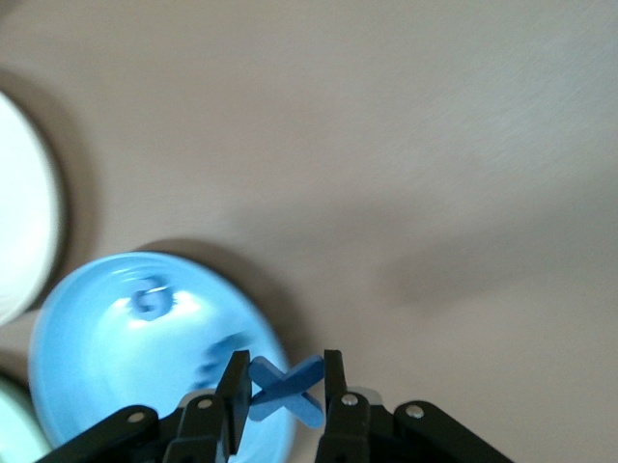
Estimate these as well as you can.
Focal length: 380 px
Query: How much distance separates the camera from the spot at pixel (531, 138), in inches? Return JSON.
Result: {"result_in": 8}
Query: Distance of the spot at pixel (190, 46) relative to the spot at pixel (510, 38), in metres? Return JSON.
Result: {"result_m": 0.18}
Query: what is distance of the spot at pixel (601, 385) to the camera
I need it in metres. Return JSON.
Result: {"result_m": 0.21}
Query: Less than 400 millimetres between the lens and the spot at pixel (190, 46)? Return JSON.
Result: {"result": true}
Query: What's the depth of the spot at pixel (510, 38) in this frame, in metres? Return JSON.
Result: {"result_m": 0.20}
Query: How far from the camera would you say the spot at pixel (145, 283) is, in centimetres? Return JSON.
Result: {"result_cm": 24}
